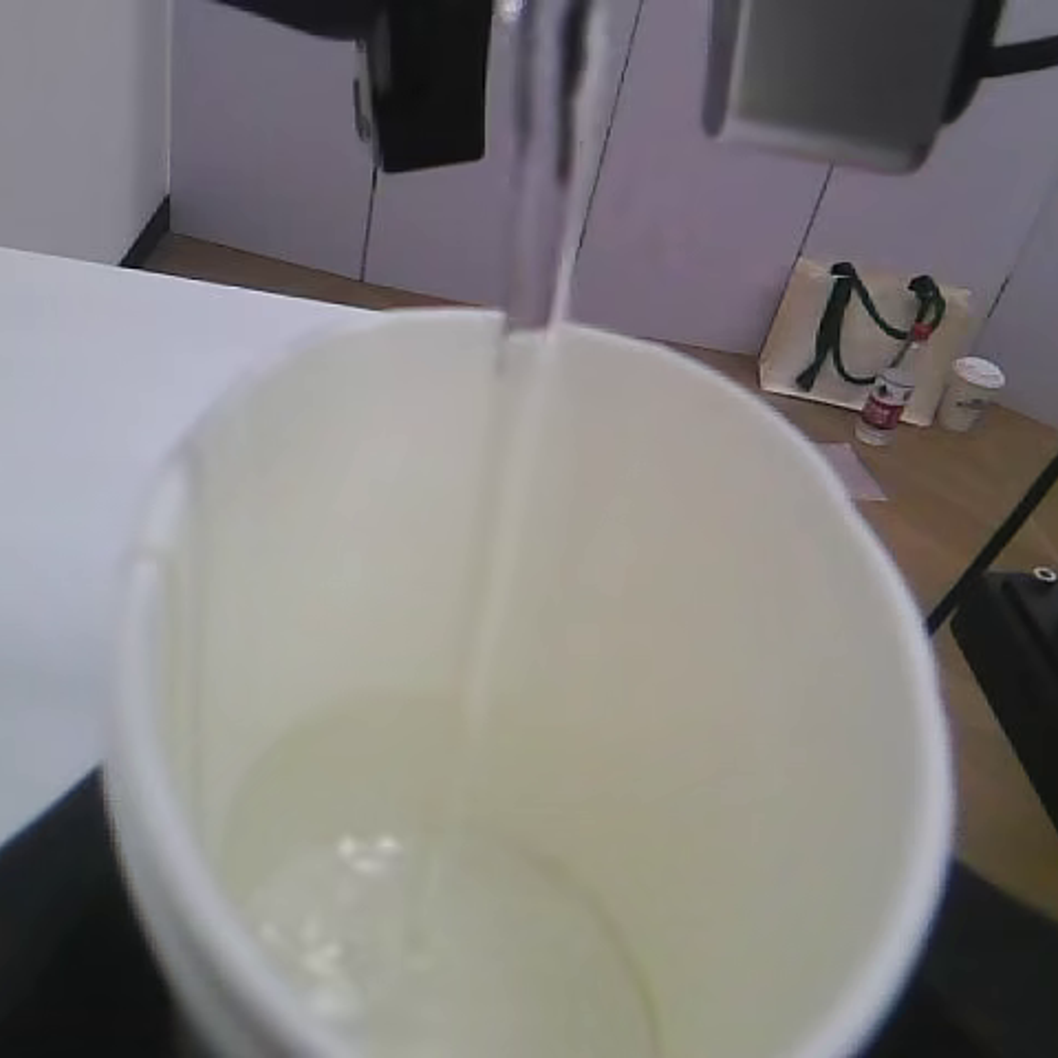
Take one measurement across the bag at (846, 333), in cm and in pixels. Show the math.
Physical size ≈ 33.5 cm
Edge pixels: (777, 318), (955, 358)
Size in pixels = √((955 − 777)² + (358 − 318)²) = 182 px
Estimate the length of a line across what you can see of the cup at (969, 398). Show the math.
Physical size ≈ 13.8 cm
Edge pixels: (959, 430), (983, 359)
Size in pixels = √((983 − 959)² + (430 − 359)²) = 75 px
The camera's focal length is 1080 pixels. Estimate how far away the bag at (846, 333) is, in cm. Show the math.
Depth = focal length × physical size / size in pixels = 1080 × 33.5 / 182 = 198.8 cm
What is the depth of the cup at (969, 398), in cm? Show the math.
Depth = focal length × physical size / size in pixels = 1080 × 13.8 / 75 = 198.7 cm
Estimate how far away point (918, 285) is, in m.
2.019
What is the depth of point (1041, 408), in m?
2.176
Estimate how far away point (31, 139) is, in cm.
130.4
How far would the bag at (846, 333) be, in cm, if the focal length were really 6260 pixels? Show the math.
Depth = focal length × physical size / size in pixels = 6260 × 33.5 / 182 = 1152.3 cm
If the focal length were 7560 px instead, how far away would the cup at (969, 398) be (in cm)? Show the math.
Depth = focal length × physical size / size in pixels = 7560 × 13.8 / 75 = 1391.0 cm
